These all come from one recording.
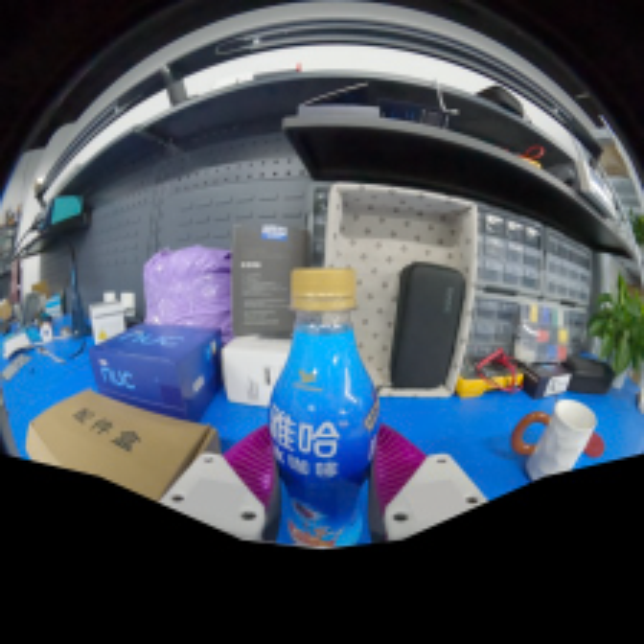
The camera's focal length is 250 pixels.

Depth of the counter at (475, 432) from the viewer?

29.6 cm

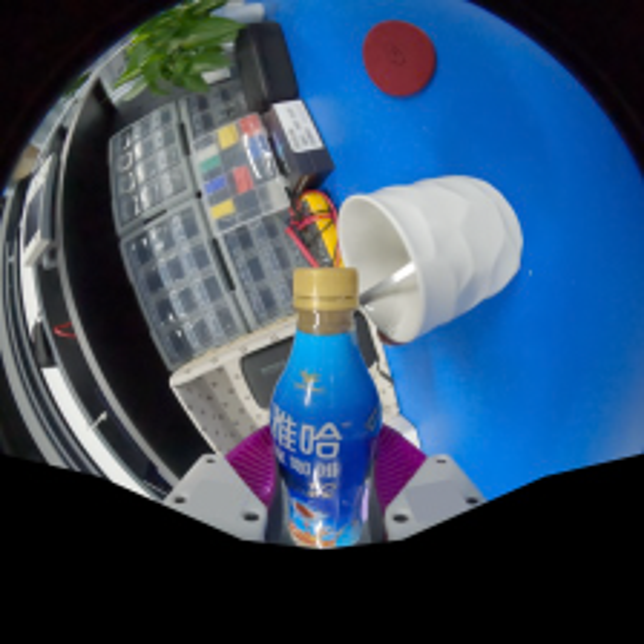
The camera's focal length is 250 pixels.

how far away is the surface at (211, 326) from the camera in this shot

42.5 cm

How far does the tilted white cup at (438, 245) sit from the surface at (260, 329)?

38.0 cm

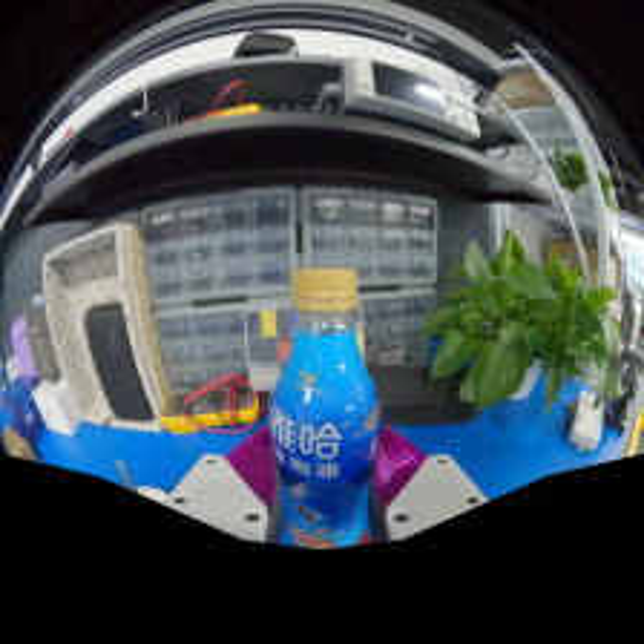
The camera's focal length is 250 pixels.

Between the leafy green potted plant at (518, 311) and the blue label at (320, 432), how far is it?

40.5 cm

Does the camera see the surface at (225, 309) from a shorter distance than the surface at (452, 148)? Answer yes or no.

no

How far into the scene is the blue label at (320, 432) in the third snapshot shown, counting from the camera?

9.0 cm

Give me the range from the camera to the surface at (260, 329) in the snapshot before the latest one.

43.5 cm

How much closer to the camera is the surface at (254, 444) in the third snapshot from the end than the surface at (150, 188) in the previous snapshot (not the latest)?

22.8 cm

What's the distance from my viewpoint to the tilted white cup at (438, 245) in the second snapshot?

9.3 cm

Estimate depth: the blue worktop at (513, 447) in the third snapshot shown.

27.3 cm

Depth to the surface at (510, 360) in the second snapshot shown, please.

16.3 cm

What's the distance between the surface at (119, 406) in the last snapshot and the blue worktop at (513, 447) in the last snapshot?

68.4 cm

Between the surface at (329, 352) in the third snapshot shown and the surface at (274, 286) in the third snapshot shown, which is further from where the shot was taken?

the surface at (274, 286) in the third snapshot shown

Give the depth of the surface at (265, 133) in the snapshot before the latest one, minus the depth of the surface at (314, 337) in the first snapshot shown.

21.8 cm

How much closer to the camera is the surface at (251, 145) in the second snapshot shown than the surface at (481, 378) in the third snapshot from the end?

7.2 cm

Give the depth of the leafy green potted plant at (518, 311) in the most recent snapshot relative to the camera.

32.3 cm

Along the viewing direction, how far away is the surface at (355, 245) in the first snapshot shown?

44.2 cm

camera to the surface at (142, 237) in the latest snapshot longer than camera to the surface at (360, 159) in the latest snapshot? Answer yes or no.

no

